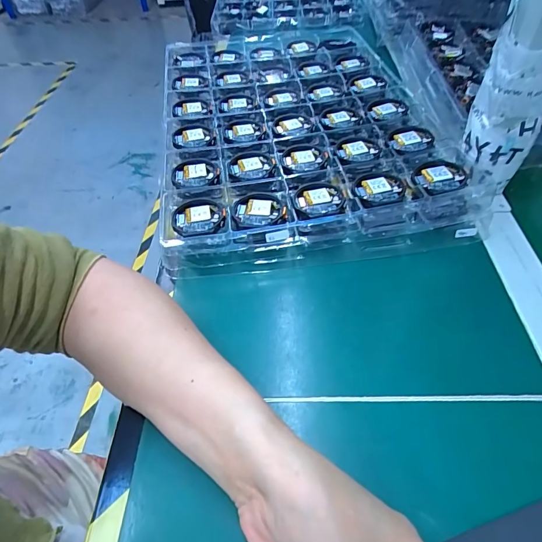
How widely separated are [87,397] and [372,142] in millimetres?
1034

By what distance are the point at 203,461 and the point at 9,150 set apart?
2741 mm

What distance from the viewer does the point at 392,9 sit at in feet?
2.01

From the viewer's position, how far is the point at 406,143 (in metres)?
0.40

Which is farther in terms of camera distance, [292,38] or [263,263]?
[292,38]

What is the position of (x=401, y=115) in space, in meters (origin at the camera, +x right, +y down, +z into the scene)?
(0.153, -0.183, 0.438)

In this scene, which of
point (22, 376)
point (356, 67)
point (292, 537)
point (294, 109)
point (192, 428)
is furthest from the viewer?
point (22, 376)

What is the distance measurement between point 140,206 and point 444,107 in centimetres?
146.5

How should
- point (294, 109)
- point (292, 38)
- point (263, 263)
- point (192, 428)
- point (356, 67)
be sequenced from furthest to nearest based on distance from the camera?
point (292, 38) > point (356, 67) > point (294, 109) > point (263, 263) > point (192, 428)

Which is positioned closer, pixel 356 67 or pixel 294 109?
pixel 294 109

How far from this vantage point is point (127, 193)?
1.76 meters

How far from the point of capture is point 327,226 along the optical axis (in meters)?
0.33

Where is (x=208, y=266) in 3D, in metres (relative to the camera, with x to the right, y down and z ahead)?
(-0.055, -0.004, 0.326)

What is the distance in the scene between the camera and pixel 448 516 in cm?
21.2

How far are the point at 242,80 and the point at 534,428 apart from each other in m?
0.52

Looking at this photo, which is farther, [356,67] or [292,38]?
[292,38]

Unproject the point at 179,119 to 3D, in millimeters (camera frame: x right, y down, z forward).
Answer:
(-113, -186, 460)

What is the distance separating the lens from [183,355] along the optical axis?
223 millimetres

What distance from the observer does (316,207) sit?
0.34 meters

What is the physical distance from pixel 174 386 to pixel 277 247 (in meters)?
0.15

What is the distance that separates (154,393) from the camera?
0.720 feet

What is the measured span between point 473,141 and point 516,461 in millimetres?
270

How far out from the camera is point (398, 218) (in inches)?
13.11
